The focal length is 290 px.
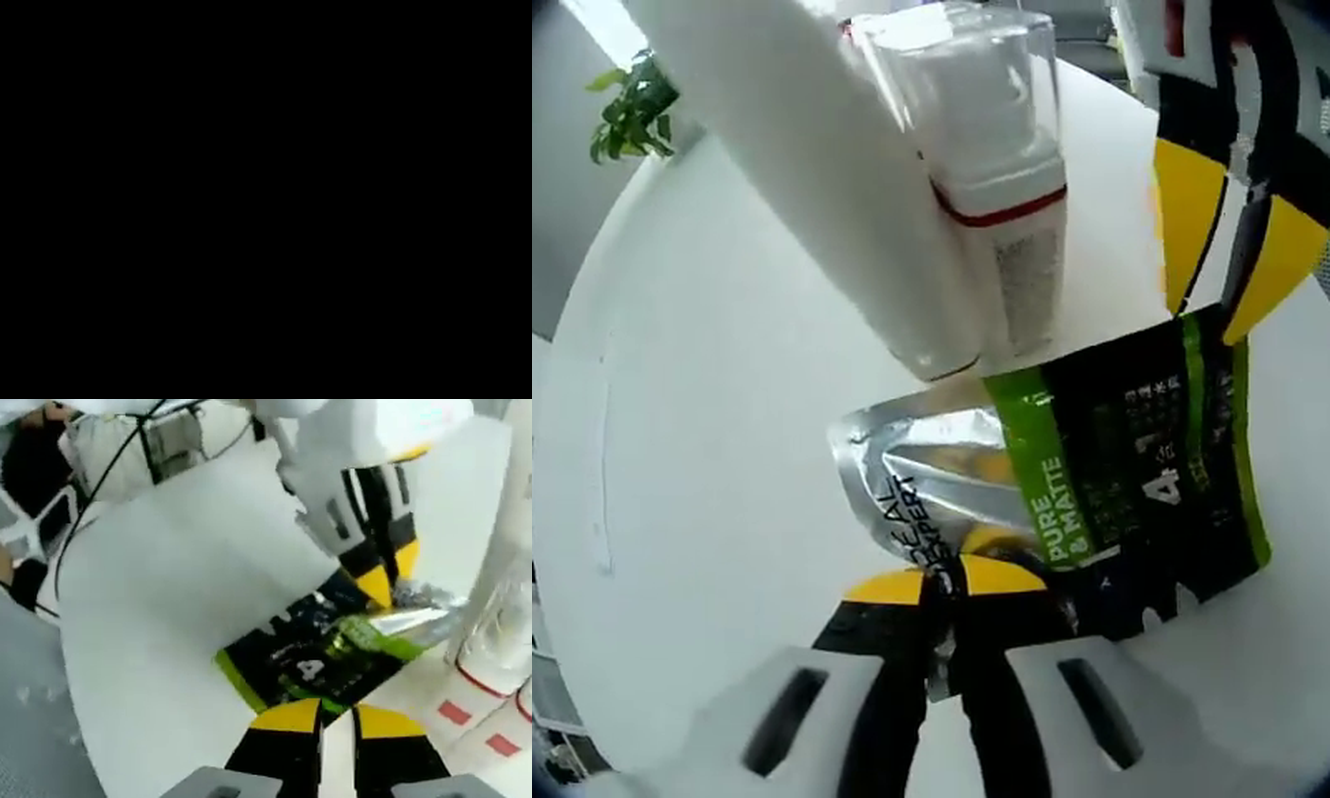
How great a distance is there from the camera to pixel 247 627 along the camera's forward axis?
0.218 m

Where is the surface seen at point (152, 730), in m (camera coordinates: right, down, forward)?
(-0.083, 0.090, 0.174)

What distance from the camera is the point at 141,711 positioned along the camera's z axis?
0.607 ft

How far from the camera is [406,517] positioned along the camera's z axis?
0.521 ft

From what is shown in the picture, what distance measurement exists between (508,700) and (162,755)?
0.625 ft

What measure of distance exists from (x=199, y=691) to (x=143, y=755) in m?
0.064

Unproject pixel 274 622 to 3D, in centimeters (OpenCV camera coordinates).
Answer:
(0.6, 1.8, 21.6)

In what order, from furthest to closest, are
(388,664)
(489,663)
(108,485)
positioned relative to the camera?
(108,485), (388,664), (489,663)

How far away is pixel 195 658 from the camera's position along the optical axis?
0.208 m

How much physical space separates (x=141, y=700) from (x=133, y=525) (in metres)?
0.257

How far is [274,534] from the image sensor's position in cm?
28.9

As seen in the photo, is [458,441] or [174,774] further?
[458,441]

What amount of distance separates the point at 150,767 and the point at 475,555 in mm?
323

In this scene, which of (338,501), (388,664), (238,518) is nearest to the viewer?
(338,501)

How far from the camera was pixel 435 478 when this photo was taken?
0.326 meters

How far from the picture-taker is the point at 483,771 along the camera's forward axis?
0.363 ft

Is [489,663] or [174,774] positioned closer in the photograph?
[489,663]

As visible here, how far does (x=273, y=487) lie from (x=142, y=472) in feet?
4.912

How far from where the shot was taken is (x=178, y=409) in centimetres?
40.1

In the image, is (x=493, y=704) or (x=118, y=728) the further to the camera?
(x=118, y=728)

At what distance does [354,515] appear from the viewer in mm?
149

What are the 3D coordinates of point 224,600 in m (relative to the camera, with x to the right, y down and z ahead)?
(-0.035, 0.002, 0.240)

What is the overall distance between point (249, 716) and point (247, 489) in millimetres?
291
